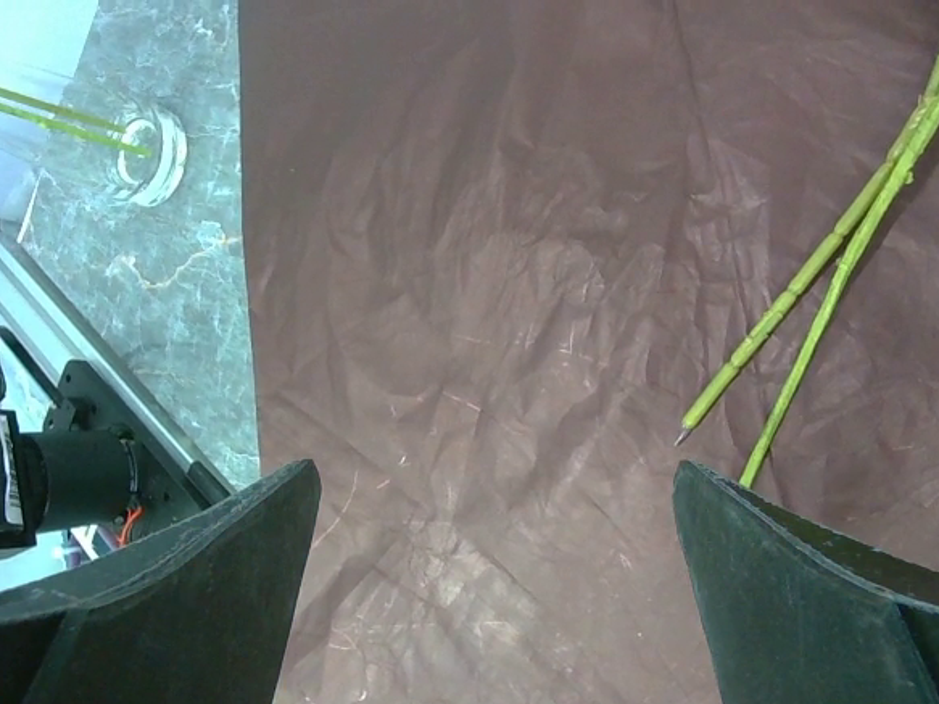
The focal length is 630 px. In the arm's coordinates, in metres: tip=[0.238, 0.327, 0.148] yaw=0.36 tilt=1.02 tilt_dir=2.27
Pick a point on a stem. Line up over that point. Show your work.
Stem: at (936, 108)
Where the gripper would land: (647, 455)
Gap right in the picture ~ 0.105 m
Gap up in the picture ~ 0.113 m
Picture right, in the arm's axes = (cos(yaw), sin(yaw)) = (cos(0.36), sin(0.36)) = (0.936, 0.352)
Picture up, in the arm's axes = (-sin(yaw), cos(yaw)) = (-0.352, 0.936)
Move = gap right * picture right + gap up * picture up = 0.105 * (0.936, 0.352) + 0.113 * (-0.352, 0.936) = (0.059, 0.143) m
Target = tip + move = (0.238, 0.327) + (0.059, 0.143) = (0.297, 0.470) m
Length of the move = sqrt(0.059**2 + 0.143**2) = 0.155 m
Lined up before moving (within 0.02 m)? 0.155 >= 0.02, so no
